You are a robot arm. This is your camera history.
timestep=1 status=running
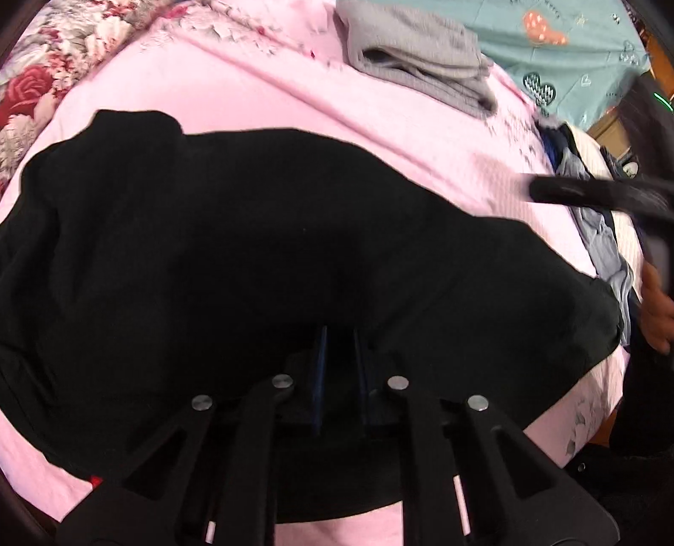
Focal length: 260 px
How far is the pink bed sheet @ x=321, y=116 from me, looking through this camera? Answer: The pink bed sheet @ x=321, y=116 appears at a camera distance of 20.1 cm.
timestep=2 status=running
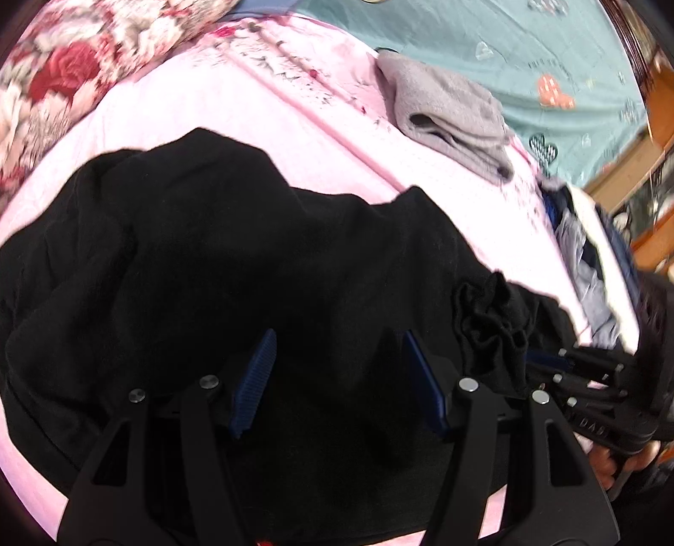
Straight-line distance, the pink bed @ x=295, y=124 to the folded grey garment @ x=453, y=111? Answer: The direct distance between the pink bed @ x=295, y=124 and the folded grey garment @ x=453, y=111 works out to 21.5 cm.
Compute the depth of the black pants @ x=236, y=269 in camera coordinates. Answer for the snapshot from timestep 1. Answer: The depth at the black pants @ x=236, y=269 is 11.4 cm.
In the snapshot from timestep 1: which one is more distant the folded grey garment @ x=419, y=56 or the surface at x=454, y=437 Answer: When the folded grey garment @ x=419, y=56 and the surface at x=454, y=437 are compared by camera distance, the farther is the folded grey garment @ x=419, y=56.
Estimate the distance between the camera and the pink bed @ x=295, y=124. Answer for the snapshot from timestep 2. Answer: The pink bed @ x=295, y=124 appears at a camera distance of 22.3 cm.
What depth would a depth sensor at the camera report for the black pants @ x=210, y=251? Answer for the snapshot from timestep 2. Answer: The black pants @ x=210, y=251 have a depth from the camera of 10.1 cm.
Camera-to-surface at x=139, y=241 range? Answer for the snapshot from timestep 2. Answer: The z-distance from the camera to the surface at x=139, y=241 is 8.4 cm.
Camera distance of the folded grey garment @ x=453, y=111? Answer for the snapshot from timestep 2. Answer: The distance from the camera to the folded grey garment @ x=453, y=111 is 27.6 cm.
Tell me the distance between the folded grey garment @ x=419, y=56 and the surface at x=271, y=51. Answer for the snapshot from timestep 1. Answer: A straight line from the folded grey garment @ x=419, y=56 to the surface at x=271, y=51 would be 17.8 cm long.
